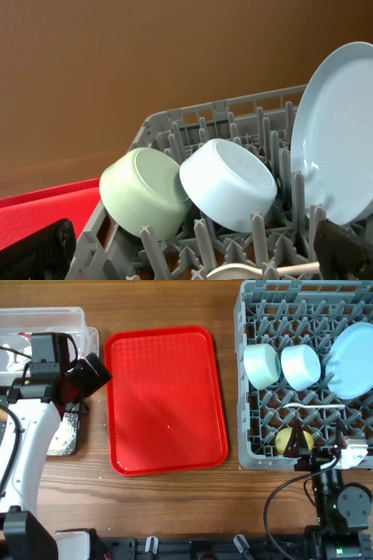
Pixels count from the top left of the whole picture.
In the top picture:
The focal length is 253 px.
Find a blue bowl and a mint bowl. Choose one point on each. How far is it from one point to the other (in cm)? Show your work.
Blue bowl: pixel (232, 183), depth ≈ 25.5 cm
Mint bowl: pixel (143, 191), depth ≈ 26.4 cm
Gap in the image plane ≈ 9.3 cm
Depth gap = 26.4 − 25.5 = 0.9 cm
Straight-line distance = √(gap in the image plane² + depth gap²) = √(9.3² + 0.9²) = 9.3 cm
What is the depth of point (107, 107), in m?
0.616
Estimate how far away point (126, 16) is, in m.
0.532
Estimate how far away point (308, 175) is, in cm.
33.3
